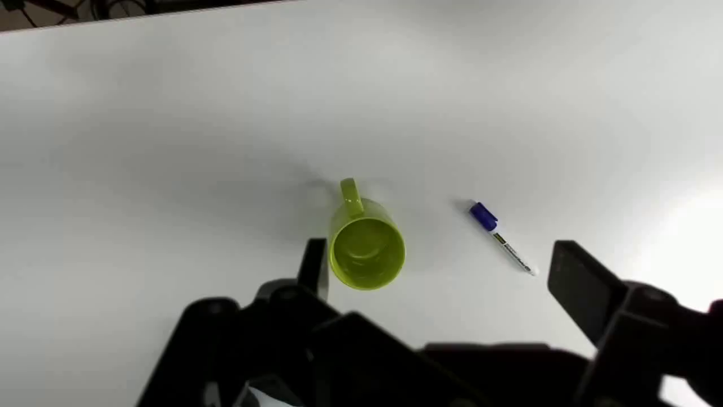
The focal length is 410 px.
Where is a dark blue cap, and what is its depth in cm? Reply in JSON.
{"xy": [483, 215], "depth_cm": 54.0}
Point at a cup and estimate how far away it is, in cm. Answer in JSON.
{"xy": [365, 236], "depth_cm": 53.7}
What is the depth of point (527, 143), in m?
0.536
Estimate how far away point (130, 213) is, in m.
0.516
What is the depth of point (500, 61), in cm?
50.9
